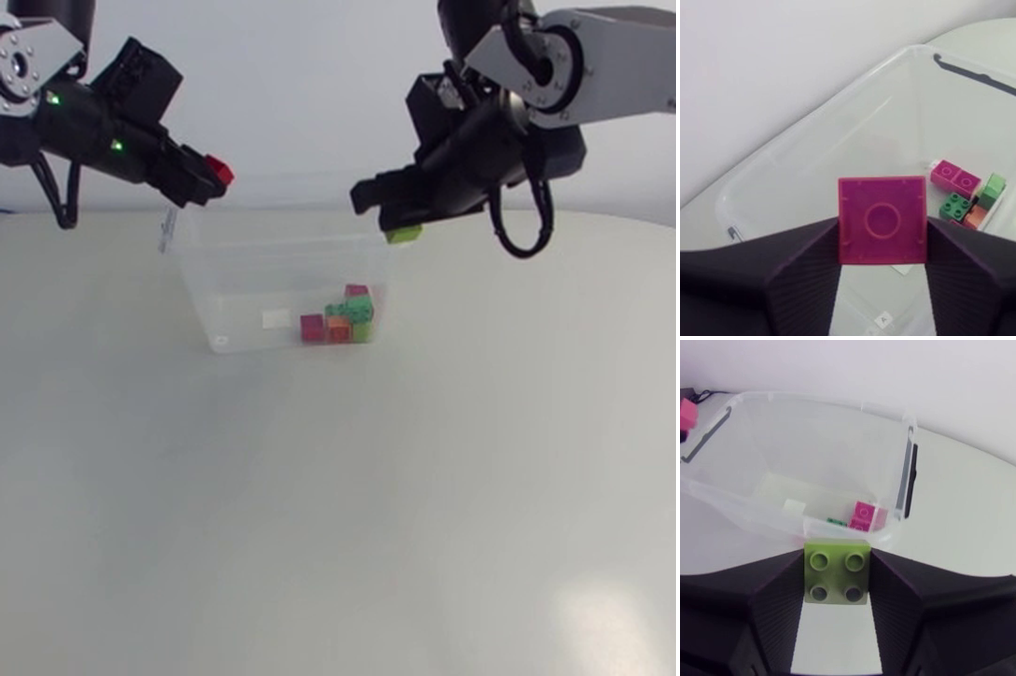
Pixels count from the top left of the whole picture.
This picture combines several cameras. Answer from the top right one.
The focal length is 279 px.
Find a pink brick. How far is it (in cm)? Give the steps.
Pixel: (885, 219)
Edge pixels: (837, 219), (925, 219)
Span in pixels = 925 - 837 = 88 px
Actual span ≈ 3.3 cm
Distance from the camera = focal length * actual span / span in pixels = 279 * 3.3 / 88 = 10.5 cm
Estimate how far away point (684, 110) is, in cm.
36.5
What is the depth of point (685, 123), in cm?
37.7
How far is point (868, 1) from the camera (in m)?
0.512
